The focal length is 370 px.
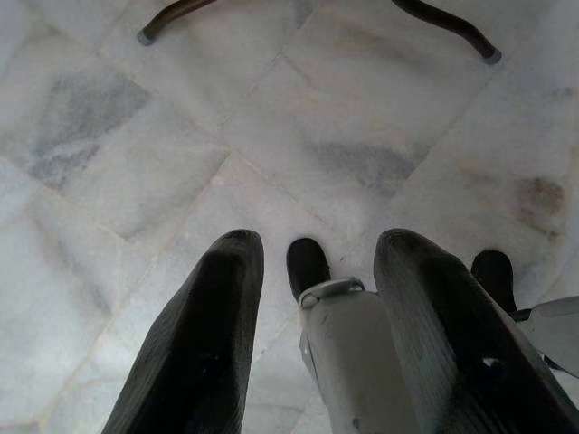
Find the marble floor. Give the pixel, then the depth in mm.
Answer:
(136, 135), 689 mm

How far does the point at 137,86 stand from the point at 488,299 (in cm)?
75.6

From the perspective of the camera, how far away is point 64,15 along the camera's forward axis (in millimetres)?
703

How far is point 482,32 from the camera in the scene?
68.6cm

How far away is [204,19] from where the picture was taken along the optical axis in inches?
27.40

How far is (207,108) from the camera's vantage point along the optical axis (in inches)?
27.06

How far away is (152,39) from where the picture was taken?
681 mm

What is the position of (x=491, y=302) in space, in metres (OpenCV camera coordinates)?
(0.036, 0.015, 0.067)

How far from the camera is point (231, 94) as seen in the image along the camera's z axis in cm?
68.8

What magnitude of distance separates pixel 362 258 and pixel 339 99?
0.297 m

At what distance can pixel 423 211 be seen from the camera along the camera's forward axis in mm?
673

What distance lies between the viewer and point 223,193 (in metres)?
0.679

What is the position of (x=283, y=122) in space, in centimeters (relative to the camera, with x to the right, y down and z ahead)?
(-1.9, -17.6, 68.3)

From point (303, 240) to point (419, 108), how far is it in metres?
0.325

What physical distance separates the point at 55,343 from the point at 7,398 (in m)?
0.131
